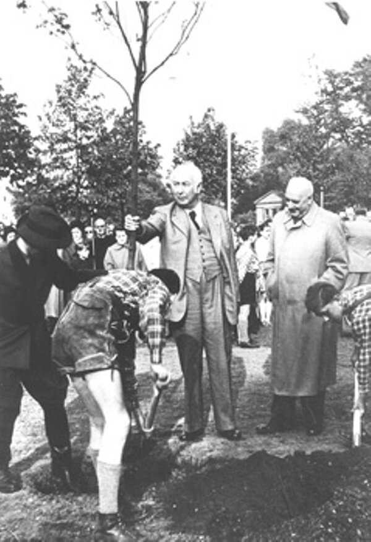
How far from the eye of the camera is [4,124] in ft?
21.9

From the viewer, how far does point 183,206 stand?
4754mm

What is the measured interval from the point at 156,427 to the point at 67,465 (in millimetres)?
1146

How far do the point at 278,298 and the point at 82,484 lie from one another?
190 cm

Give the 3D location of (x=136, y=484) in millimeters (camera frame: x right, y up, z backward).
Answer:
(-297, -1295, -4105)

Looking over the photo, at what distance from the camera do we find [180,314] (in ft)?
15.1

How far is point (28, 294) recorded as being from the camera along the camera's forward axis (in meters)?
3.98

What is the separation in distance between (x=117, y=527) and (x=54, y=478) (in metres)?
0.98

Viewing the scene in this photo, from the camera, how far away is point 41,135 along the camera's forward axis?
9.96m

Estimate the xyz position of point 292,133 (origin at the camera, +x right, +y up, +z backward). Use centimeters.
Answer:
(439, 563, -2781)

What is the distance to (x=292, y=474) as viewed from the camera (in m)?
3.79

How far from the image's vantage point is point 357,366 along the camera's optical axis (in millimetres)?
3908

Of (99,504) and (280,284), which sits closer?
(99,504)

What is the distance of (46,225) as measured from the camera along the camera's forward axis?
12.3ft

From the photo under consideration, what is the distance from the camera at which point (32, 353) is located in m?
4.04

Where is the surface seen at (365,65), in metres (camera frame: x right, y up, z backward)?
(2.31, 2.64, -8.71)

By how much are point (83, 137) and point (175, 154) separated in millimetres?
12846

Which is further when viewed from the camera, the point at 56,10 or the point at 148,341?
the point at 56,10

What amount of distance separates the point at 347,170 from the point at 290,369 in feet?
40.2

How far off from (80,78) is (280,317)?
20.9 ft

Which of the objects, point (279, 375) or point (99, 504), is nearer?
point (99, 504)

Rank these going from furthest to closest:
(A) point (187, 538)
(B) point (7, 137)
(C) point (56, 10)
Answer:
(C) point (56, 10), (B) point (7, 137), (A) point (187, 538)

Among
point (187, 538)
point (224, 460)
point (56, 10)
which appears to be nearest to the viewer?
point (187, 538)
